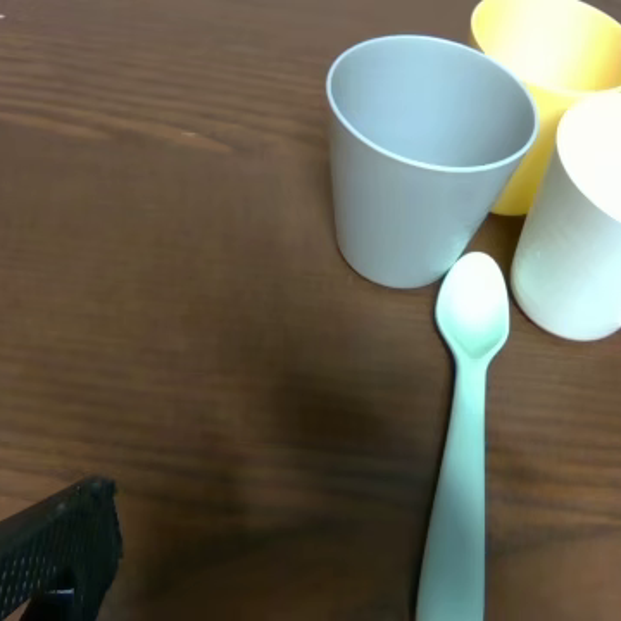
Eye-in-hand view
<question>Determine the left-right offset of the spoon from the fingertips.
A: left 42 mm
B: right 42 mm</question>
<answer>B: right 42 mm</answer>
<question>For a straight-on approach to the yellow bowl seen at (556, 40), what lateral and vertical repositioning does the gripper need first?
A: left 85 mm, up 71 mm
B: left 85 mm, down 71 mm
C: right 85 mm, up 71 mm
D: right 85 mm, down 71 mm</question>
<answer>C: right 85 mm, up 71 mm</answer>
<question>How far in front of the tool tip does the spoon sit along the tool axis, ignoring sideways offset?
A: 405 mm
B: 248 mm
C: 152 mm
D: 93 mm</question>
<answer>C: 152 mm</answer>
<question>how far ahead of the gripper tips is the yellow bowl along its axis
A: 223 mm
B: 369 mm</question>
<answer>A: 223 mm</answer>
